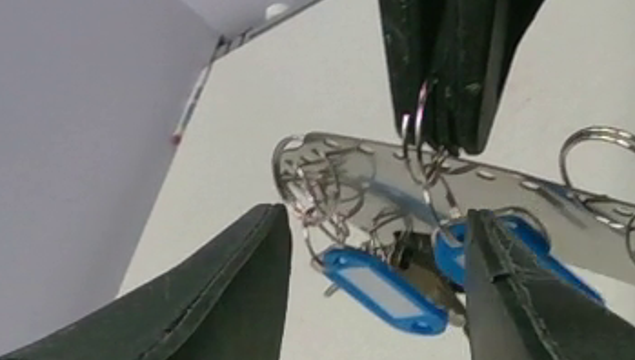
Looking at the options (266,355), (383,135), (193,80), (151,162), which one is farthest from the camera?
(193,80)

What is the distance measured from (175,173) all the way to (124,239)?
0.094 meters

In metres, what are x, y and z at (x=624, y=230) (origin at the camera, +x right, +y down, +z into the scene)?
(0.062, 0.010, 0.153)

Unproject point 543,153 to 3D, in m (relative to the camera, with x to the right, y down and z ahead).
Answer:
(0.149, -0.018, 0.506)

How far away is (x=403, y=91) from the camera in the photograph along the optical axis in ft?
0.523

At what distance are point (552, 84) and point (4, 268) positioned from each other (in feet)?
1.856

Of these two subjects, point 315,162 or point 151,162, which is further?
point 151,162

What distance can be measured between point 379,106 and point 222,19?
45.8 centimetres

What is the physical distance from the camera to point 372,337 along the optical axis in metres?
0.531

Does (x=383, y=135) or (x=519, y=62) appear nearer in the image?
(x=519, y=62)

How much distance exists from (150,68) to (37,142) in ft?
0.624

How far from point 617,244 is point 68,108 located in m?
0.829

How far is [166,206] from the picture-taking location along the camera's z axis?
876 millimetres

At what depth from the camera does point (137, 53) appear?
3.264 feet

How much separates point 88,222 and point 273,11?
0.346 metres

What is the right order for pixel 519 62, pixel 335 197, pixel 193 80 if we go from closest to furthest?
pixel 335 197 → pixel 519 62 → pixel 193 80

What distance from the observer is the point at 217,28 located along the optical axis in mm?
1090

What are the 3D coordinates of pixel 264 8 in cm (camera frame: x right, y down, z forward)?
(-6.6, -22.6, 103.4)

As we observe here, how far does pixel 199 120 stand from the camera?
95.2 centimetres

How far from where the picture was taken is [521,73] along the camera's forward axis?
1.865 feet

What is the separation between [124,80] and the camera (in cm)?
97.3

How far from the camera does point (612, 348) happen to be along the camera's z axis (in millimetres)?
80
